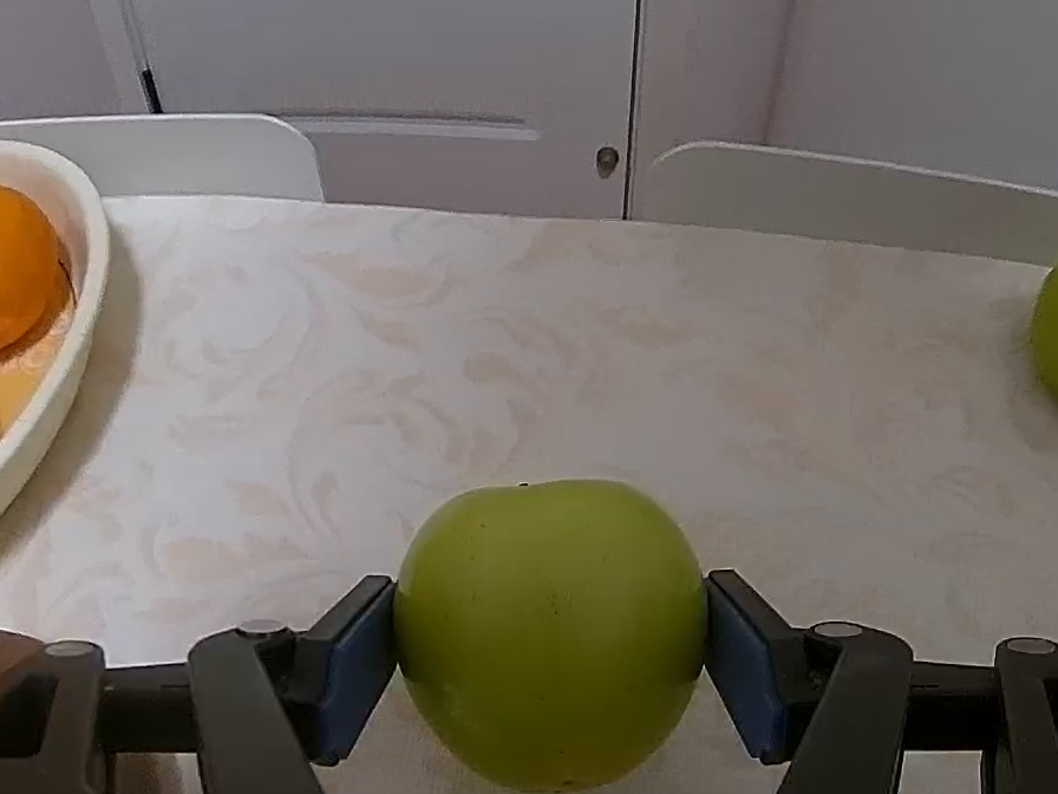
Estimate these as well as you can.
Quick one: the green apple narrower than 2.8 centimetres?
A) Yes
B) No
Answer: B
If the robot picked up the green apple, which horizontal direction would it need to carry it to reach the cream bowl at x=74, y=346?
A) right
B) left
Answer: B
With respect to the camera, is the green apple moved farther or closer when it's brought to the cream bowl at x=74, y=346?
A) closer
B) farther
Answer: B
If the cream bowl at x=74, y=346 is your reference, is the green apple up or down in this image?
A) down
B) up
Answer: A
